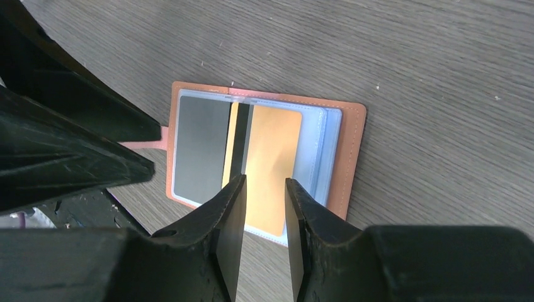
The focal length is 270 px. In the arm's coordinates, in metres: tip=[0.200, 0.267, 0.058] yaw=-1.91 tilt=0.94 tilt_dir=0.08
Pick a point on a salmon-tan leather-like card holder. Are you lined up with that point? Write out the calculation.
Salmon-tan leather-like card holder: pixel (271, 136)
Where the gripper would land if lowered straight down: (296, 173)
Offset right in the image: about -0.011 m
Offset up in the image: about 0.025 m
Image right, in the arm's axes = (cos(yaw), sin(yaw)) = (cos(-1.91), sin(-1.91)) = (-0.333, -0.943)
Image up, in the arm's axes = (-sin(yaw), cos(yaw)) = (0.943, -0.333)
Move = offset right * image right + offset up * image up = -0.011 * (-0.333, -0.943) + 0.025 * (0.943, -0.333) = (0.027, 0.002) m
Target = tip + move = (0.200, 0.267) + (0.027, 0.002) = (0.227, 0.269) m
Length of the move = sqrt(0.027^2 + 0.002^2) = 0.027 m
Lined up (within 0.02 m)? 0.027 >= 0.02, so no
